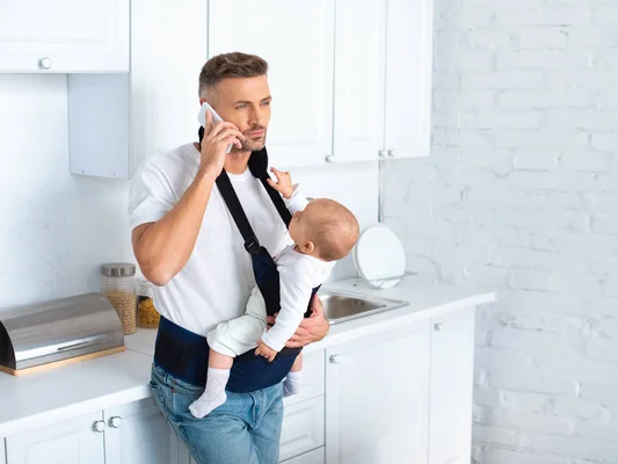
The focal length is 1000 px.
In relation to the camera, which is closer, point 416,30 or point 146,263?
point 146,263

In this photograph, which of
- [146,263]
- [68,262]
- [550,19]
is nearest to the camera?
[146,263]

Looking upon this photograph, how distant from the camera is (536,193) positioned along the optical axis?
366 centimetres

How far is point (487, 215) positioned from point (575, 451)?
935mm

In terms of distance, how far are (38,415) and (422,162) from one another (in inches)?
84.2

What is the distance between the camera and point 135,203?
232 centimetres

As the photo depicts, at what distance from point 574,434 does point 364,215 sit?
1153 millimetres

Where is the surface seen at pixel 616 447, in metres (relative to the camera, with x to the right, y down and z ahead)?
(1.11, 0.78, 3.61)

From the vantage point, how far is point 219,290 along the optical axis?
7.89 feet

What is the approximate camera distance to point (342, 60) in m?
3.30

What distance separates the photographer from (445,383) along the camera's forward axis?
3.56 metres

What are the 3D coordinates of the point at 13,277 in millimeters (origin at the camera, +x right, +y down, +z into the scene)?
(-826, 128, 2771)

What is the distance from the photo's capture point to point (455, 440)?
367cm

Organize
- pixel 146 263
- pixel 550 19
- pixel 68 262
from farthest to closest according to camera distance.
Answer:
pixel 550 19
pixel 68 262
pixel 146 263

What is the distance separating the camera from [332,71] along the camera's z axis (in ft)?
10.7

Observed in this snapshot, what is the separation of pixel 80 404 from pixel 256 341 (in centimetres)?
43

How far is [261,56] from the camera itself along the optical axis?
117 inches

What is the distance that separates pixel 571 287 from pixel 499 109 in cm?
70

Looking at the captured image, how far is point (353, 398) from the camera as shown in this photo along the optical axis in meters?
3.14

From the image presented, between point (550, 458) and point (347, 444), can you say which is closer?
point (347, 444)

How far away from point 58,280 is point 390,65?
1406 millimetres

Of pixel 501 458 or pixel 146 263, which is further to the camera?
pixel 501 458

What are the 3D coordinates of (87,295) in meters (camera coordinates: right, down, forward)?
(-0.62, 0.18, 2.77)
